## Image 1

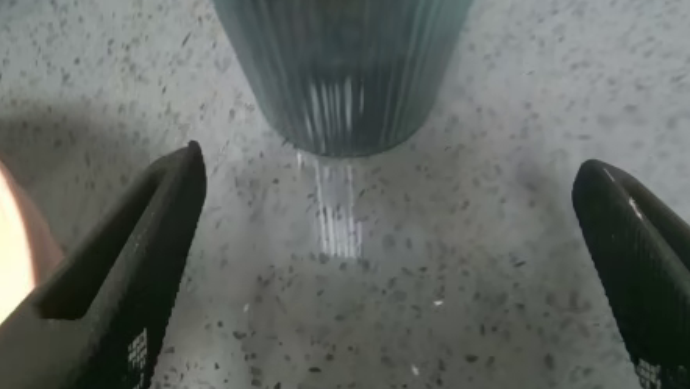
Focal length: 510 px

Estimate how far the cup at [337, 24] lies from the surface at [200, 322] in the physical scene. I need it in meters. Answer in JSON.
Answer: {"answer_m": 0.103}
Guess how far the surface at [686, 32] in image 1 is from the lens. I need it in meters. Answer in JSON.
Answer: {"answer_m": 0.205}
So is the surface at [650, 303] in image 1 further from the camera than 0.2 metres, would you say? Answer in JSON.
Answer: {"answer": false}
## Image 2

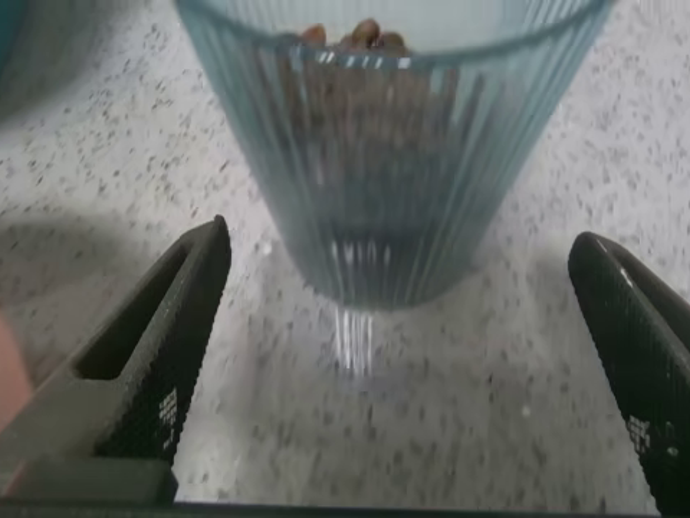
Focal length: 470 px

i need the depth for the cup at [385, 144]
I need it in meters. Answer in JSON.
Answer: {"answer_m": 0.081}
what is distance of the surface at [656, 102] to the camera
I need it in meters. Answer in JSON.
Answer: {"answer_m": 0.201}
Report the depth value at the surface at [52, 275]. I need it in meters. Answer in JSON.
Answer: {"answer_m": 0.171}
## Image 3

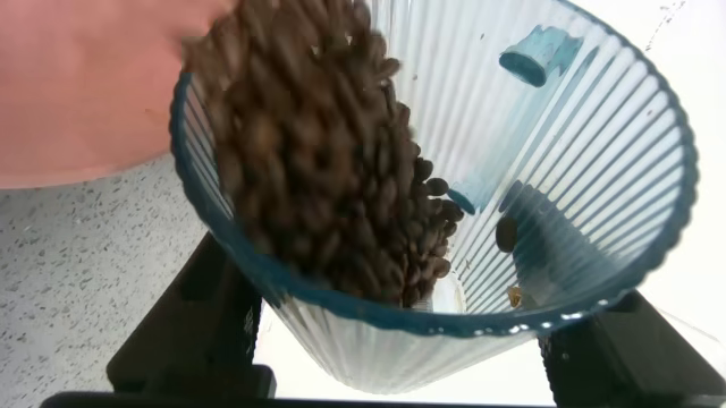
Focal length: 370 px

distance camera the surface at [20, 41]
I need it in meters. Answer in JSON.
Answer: {"answer_m": 0.090}
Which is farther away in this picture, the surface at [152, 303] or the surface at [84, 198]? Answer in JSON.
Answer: {"answer": "surface at [152, 303]"}
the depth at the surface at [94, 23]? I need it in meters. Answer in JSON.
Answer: {"answer_m": 0.103}
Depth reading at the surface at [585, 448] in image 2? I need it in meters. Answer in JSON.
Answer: {"answer_m": 0.136}
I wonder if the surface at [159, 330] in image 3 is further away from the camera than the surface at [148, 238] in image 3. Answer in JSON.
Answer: {"answer": false}
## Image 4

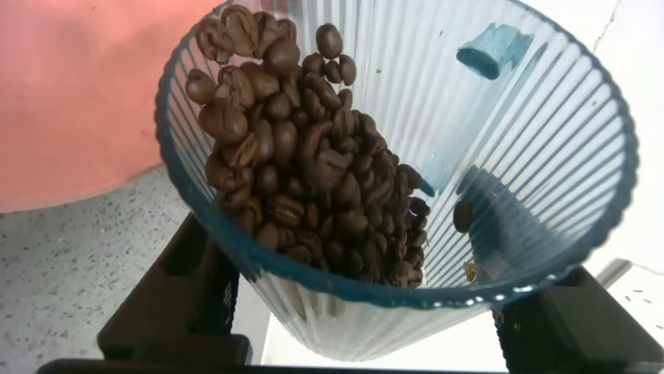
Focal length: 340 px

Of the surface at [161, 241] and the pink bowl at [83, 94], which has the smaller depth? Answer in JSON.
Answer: {"answer": "pink bowl at [83, 94]"}
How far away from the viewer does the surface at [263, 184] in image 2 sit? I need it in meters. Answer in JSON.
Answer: {"answer_m": 0.116}
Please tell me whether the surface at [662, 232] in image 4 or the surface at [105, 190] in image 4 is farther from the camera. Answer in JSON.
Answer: {"answer": "surface at [662, 232] in image 4"}
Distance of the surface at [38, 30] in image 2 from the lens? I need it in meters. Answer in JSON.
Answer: {"answer_m": 0.239}
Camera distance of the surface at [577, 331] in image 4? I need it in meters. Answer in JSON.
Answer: {"answer_m": 0.070}
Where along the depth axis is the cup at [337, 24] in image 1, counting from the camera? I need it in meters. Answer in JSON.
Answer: {"answer_m": 0.114}
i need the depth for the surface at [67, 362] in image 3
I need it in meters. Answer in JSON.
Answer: {"answer_m": 0.216}
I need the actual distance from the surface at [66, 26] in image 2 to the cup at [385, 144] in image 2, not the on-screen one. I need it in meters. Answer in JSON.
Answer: {"answer_m": 0.237}
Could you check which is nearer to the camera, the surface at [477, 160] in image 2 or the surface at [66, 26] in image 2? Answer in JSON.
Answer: {"answer": "surface at [477, 160] in image 2"}
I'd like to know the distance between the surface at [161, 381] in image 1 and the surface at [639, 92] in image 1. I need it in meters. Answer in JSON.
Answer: {"answer_m": 0.199}
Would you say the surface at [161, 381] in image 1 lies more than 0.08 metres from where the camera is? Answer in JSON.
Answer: {"answer": true}
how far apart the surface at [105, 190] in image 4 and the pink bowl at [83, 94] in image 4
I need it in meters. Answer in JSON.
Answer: {"answer_m": 0.039}
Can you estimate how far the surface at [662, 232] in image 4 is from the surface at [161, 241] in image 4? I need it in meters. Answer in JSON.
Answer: {"answer_m": 0.495}
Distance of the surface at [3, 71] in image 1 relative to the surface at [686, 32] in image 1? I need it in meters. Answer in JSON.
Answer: {"answer_m": 0.278}
